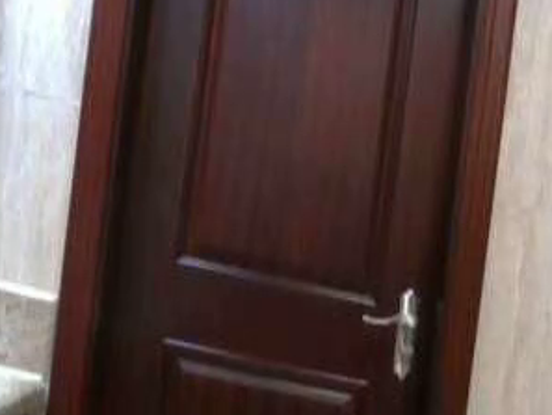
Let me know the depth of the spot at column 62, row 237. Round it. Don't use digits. one hundred twenty-three centimetres
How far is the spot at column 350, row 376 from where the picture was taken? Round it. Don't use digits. one hundred twenty-nine centimetres
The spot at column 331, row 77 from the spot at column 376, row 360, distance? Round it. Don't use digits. forty-eight centimetres
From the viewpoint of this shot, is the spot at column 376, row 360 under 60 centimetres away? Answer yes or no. no
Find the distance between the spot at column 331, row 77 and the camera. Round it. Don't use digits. one hundred thirty-three centimetres
